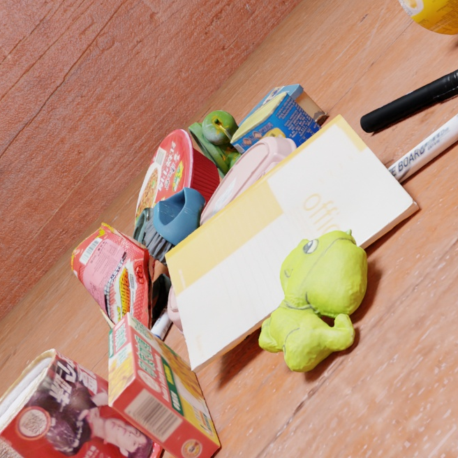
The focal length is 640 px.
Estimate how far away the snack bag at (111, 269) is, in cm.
78.1
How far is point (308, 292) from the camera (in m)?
0.408
